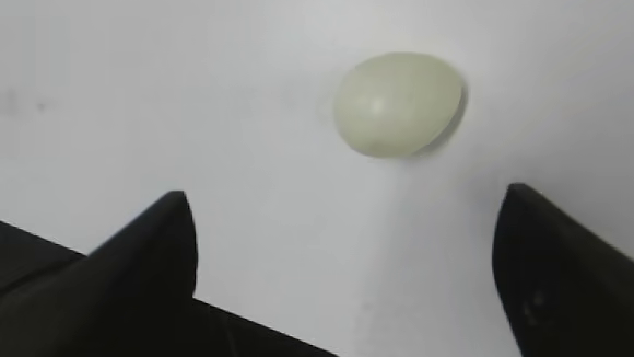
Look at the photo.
whats the distance gripper tips -> the egg
(in cm) Answer in JSON.
Answer: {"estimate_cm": 11.8}
